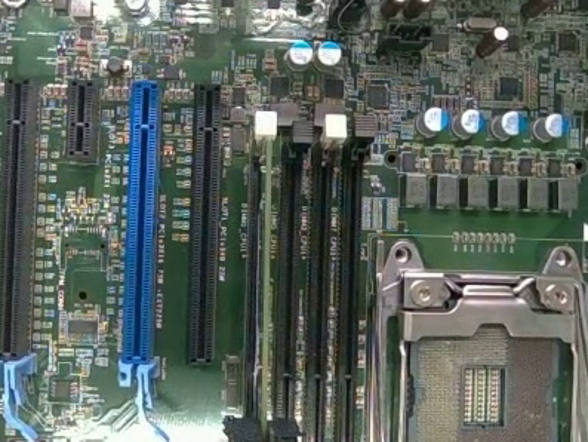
distance camera to the spot at pixel [412, 0] - 20 centimeters
distance from camera to the spot at pixel [27, 322] - 18 centimeters
range the spot at pixel [299, 34] to the spot at pixel [412, 0] - 4 centimeters
